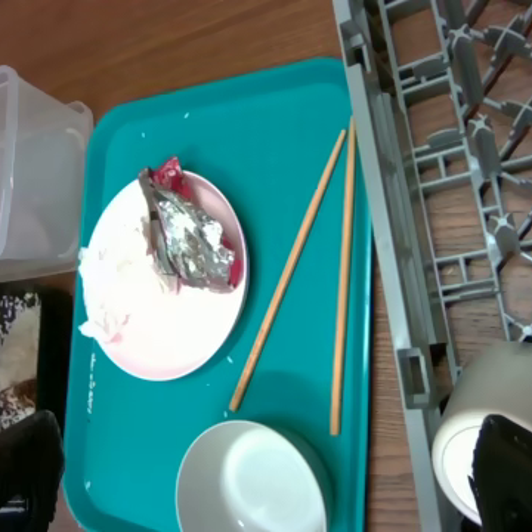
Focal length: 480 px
quick one: gripper goes right, does it move away from the teal tray at (249, 127)? Return a boolean. Answer: True
If the robot picked up the teal tray at (249, 127) and carried it over to the white bowl at (249, 488), would it move up or down in the image? Answer: Down.
Should the robot shift its gripper right or left to close the space between the gripper and the white bowl at (249, 488)? Answer: Left.
